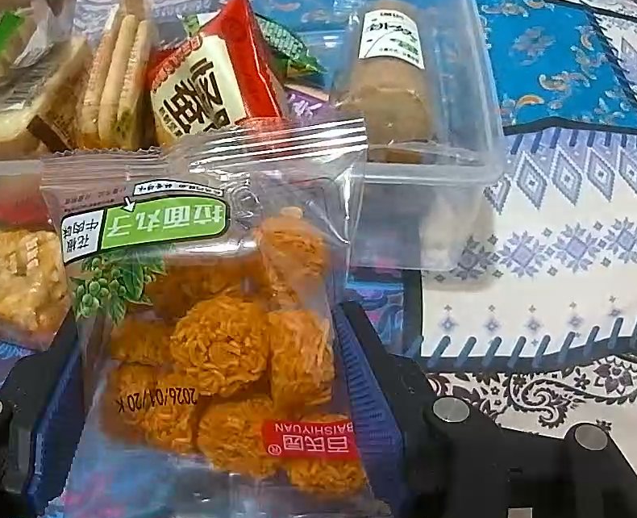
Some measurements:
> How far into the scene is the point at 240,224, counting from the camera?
98 millimeters.
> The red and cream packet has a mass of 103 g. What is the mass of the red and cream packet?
103 g
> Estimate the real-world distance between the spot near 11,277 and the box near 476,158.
177 millimeters.
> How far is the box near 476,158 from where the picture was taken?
136 millimeters.
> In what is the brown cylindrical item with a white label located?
In the clear plastic container
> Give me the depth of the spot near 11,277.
175 millimeters.
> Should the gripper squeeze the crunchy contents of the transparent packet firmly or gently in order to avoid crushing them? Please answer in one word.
Gently
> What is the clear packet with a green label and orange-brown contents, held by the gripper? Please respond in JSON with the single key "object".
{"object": "packet of noodle ball snacks"}
